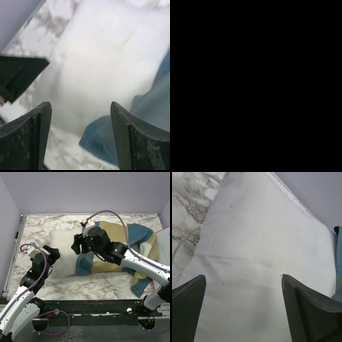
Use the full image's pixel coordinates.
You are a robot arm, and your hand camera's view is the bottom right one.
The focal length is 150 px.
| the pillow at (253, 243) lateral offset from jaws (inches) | 0.4 to the right |
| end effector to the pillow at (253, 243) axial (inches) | 2.1 |
